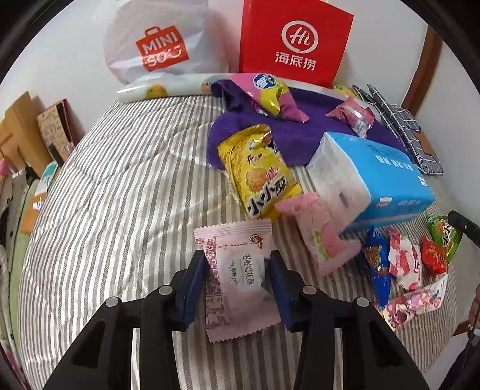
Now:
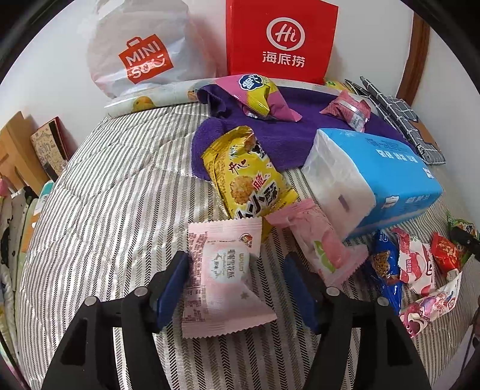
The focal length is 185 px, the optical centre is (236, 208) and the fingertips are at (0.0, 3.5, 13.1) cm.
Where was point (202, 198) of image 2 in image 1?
[216, 185]
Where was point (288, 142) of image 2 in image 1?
[296, 141]
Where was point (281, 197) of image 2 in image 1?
[288, 189]
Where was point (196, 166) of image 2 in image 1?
[211, 155]
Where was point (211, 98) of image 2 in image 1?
[225, 93]
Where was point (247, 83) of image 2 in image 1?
[261, 82]
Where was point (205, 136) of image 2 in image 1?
[222, 129]
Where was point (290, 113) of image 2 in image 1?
[298, 114]
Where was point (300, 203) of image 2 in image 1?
[305, 196]
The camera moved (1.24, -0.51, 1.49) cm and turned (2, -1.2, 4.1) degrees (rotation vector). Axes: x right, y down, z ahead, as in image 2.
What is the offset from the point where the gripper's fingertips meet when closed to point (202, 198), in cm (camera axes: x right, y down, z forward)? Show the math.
Match in image 1: (216, 185)
Lens distortion: small
With the camera's turn undone = (216, 185) rotated by (-2, 1.2, -4.1) degrees = (219, 193)
Shift in x = 219 − 202 = 17 px
Pixels from centre = 219 − 236 = -17 px
Depth = (focal length × move right − pixels from centre × move ahead) / shift = (185 × 1.24 − (-17) × 1.49) / 17 = (229.4 − (-25.33)) / 17 = 254.73 / 17 = 15.0 cm
Right of the camera = (x − centre x) × depth / focal length = (202 − 236) × 15.0 / 185 = -2.8 cm
Down from the camera = (y − centre y) × depth / focal length = (198 − 208) × 15.0 / 185 = -0.8 cm
Offset = (right, down, depth) − fingertips = (-2.8, -0.8, 15.0) − (0.0, 3.5, 13.1) = (-2.8, -4.3, 1.9) cm
If I closed now, would that point be between the fingertips? no
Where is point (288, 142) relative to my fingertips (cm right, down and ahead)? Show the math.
Match in image 1: (296, 141)
Lens distortion: small
With the camera's turn undone = (296, 141) rotated by (-2, 1.2, -4.1) degrees = (295, 144)
Shift in x = 295 − 288 = 7 px, too small to triangulate
Depth by eye ≈ 15.3 cm
Right of the camera ≈ 4.6 cm
Down from the camera ≈ -5.9 cm
Offset = (right, down, depth) − fingertips = (4.6, -5.9, 15.3) − (0.0, 3.5, 13.1) = (4.6, -9.4, 2.2) cm
If I closed now, would that point be between the fingertips? no
